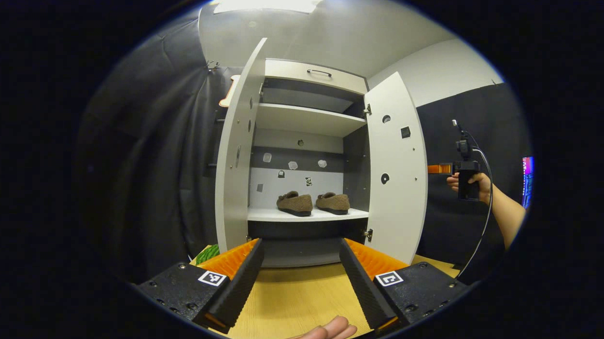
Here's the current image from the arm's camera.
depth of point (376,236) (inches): 17.9
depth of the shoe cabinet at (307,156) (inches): 30.6
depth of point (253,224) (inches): 25.4
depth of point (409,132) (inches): 14.6
